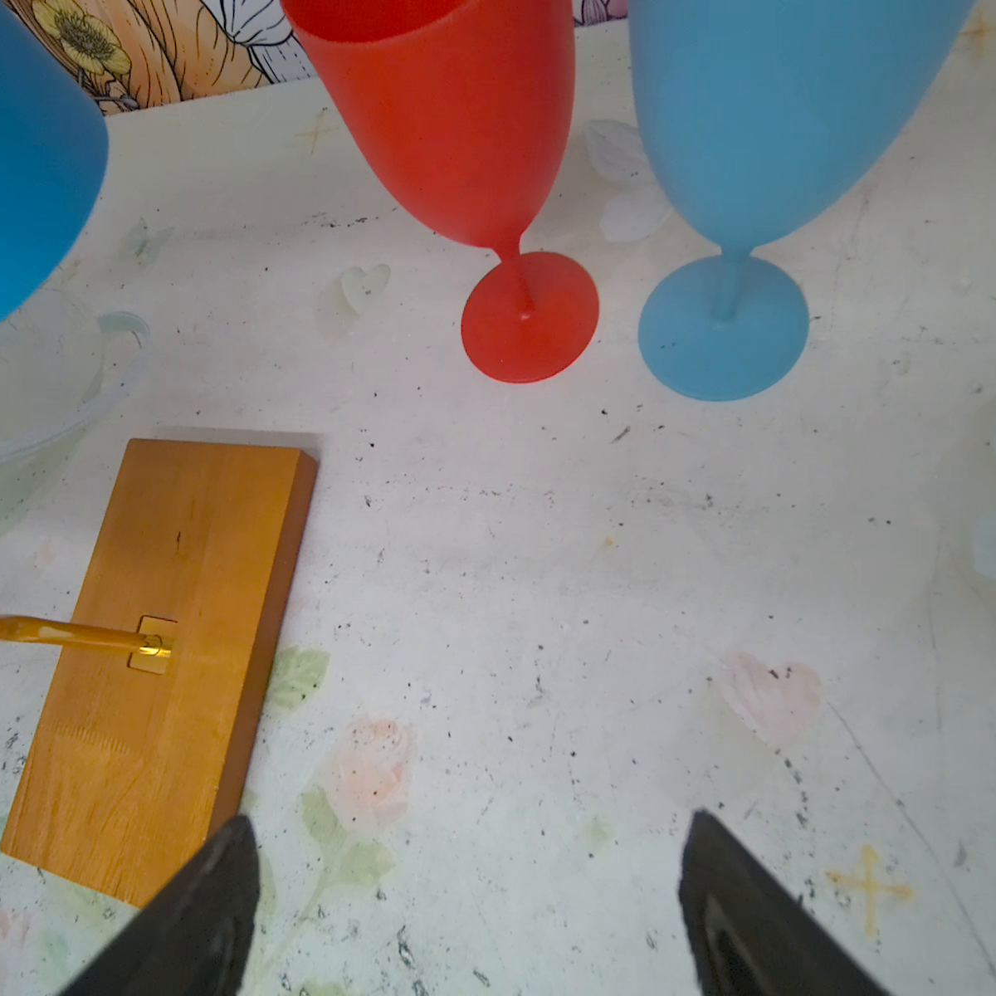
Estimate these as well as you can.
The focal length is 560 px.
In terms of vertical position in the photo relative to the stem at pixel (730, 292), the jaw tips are further down.
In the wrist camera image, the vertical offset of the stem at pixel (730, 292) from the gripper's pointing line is 0.063 m up.
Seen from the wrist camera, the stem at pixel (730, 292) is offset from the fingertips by 0.120 m right.
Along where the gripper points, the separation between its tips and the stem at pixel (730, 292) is 0.203 m.
